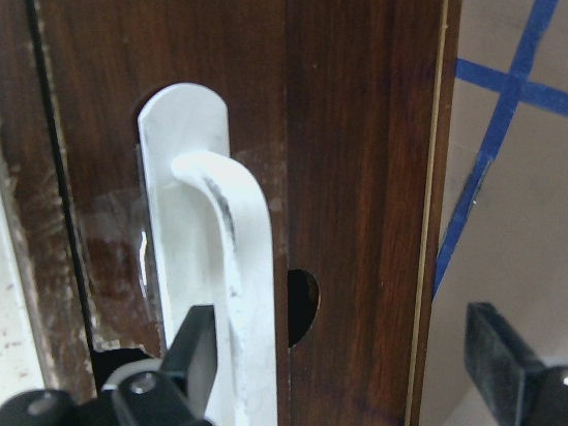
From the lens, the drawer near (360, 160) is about 0.213m away.
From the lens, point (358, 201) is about 0.220m away.
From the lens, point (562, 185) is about 0.216m away.
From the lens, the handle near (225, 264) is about 0.136m away.
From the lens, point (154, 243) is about 0.153m away.
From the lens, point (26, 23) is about 0.118m away.
